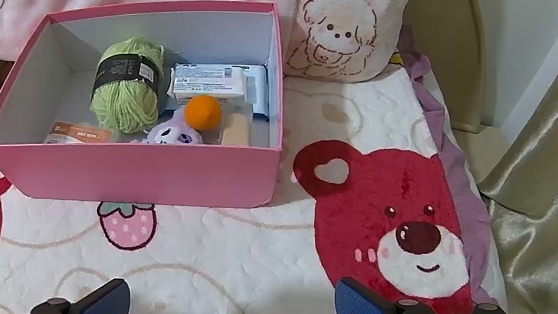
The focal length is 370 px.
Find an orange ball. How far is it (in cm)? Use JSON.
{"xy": [203, 112], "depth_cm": 35.9}
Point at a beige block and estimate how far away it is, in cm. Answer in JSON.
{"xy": [236, 129], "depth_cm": 36.6}
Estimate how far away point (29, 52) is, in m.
0.34
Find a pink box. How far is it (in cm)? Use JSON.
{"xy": [149, 176], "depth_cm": 31.0}
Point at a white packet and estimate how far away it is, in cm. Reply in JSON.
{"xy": [209, 83], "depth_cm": 38.5}
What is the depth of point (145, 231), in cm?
34.8
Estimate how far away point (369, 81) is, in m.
0.44
